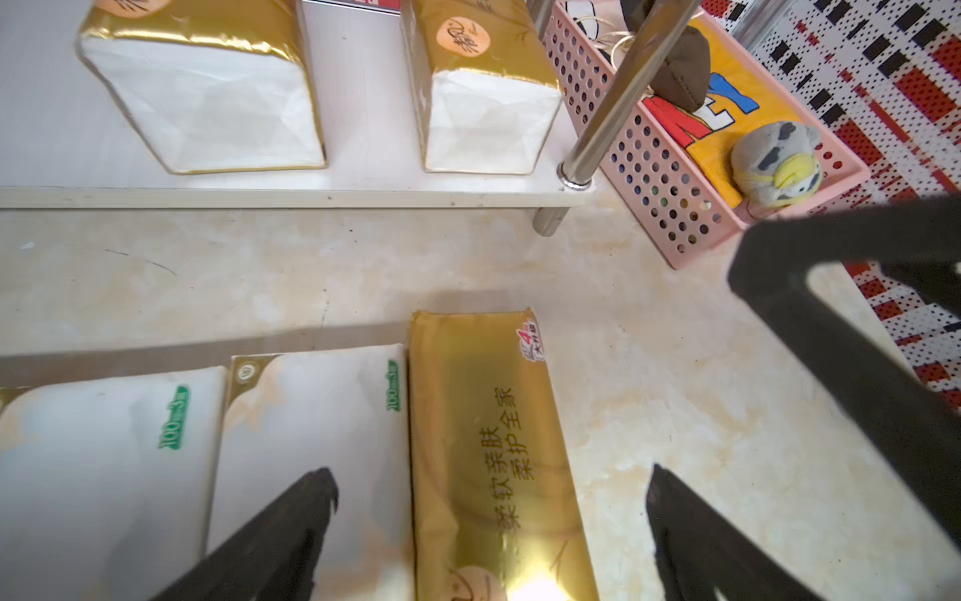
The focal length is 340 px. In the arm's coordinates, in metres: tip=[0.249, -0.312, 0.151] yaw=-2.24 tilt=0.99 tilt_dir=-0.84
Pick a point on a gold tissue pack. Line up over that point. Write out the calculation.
Gold tissue pack: pixel (498, 529)
Spot straight below the gripper: (446, 489)
Offset right in the picture ≈ 0.023 m
Offset up in the picture ≈ -0.014 m
Picture right, in the arm's axes = (cos(yaw), sin(yaw)) = (cos(-2.24), sin(-2.24)) = (-0.620, -0.784)
Picture up, in the arm's axes = (-sin(yaw), cos(yaw)) = (0.784, -0.620)
Move = offset right * picture right + offset up * picture up = 0.023 * (-0.620, -0.784) + (-0.014) * (0.784, -0.620) = (-0.025, -0.009) m
Target = tip + move = (0.249, -0.312) + (-0.025, -0.009) = (0.224, -0.321) m
Distance to move = sqrt((-0.025)^2 + (-0.009)^2) = 0.027 m
Lined up to begin with (within 0.02 m)? 0.027 >= 0.02, so no
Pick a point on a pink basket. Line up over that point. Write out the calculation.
Pink basket: pixel (678, 207)
Spot straight below the gripper: (446, 489)
Offset right in the picture ≈ 0.217 m
Offset up in the picture ≈ 0.228 m
Picture right, in the arm's axes = (cos(yaw), sin(yaw)) = (cos(-2.24), sin(-2.24)) = (-0.620, -0.784)
Picture up, in the arm's axes = (-sin(yaw), cos(yaw)) = (0.784, -0.620)
Move = offset right * picture right + offset up * picture up = 0.217 * (-0.620, -0.784) + 0.228 * (0.784, -0.620) = (0.044, -0.311) m
Target = tip + move = (0.249, -0.312) + (0.044, -0.311) = (0.293, -0.623) m
Distance to move = sqrt(0.044^2 + (-0.311)^2) = 0.314 m
Lined up to begin with (within 0.02 m)? 0.314 >= 0.02, so no
